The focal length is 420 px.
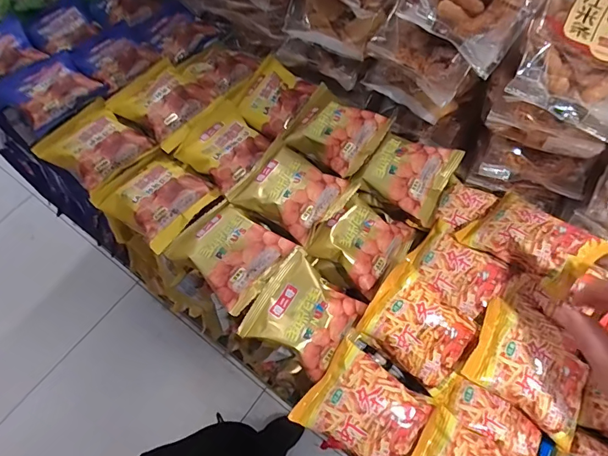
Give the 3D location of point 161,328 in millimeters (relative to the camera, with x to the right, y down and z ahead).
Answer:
(-487, 346, 1427)

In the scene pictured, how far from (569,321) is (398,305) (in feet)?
0.392

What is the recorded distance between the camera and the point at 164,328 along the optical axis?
56.30 inches

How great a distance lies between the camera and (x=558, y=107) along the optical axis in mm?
301

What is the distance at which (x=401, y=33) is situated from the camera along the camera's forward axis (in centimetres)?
36.5

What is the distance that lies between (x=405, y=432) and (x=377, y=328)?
7.8cm

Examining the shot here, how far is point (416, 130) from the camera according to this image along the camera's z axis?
1.452ft

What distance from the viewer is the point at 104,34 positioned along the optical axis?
483 mm

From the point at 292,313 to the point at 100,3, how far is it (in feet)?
1.430

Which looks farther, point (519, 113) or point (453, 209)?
point (453, 209)

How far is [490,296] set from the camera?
35.7 centimetres

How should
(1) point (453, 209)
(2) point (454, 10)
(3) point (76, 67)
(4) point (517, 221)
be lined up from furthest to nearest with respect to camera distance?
(3) point (76, 67) → (1) point (453, 209) → (4) point (517, 221) → (2) point (454, 10)

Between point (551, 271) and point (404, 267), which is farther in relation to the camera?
point (404, 267)

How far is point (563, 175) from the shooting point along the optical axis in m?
0.369

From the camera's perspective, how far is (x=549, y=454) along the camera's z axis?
1.061ft

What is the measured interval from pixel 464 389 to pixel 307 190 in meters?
0.213

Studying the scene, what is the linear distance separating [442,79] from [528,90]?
0.078m

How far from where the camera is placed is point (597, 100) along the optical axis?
307mm

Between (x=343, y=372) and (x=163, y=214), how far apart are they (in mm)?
208

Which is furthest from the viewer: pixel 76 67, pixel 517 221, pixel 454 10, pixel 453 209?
pixel 76 67

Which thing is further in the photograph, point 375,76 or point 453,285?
point 375,76

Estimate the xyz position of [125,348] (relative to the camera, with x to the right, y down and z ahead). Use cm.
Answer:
(-60.3, 40.6, 140.1)

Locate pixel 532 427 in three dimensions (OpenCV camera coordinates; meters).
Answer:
(0.179, 0.156, 0.327)
